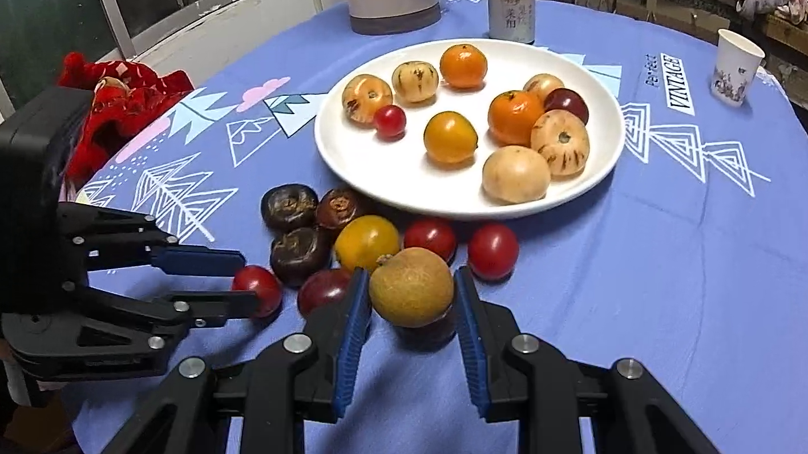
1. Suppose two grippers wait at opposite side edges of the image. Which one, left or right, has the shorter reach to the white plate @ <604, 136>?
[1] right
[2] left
[1] right
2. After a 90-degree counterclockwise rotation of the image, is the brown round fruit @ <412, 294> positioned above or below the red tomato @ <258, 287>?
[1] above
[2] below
[1] above
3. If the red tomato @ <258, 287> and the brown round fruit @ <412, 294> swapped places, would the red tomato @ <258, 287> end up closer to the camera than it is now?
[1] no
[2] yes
[2] yes
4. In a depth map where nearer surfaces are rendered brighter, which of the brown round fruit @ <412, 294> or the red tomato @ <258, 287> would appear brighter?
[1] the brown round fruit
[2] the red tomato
[1] the brown round fruit
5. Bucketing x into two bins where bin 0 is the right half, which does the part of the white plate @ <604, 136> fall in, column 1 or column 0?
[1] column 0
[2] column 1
[1] column 0
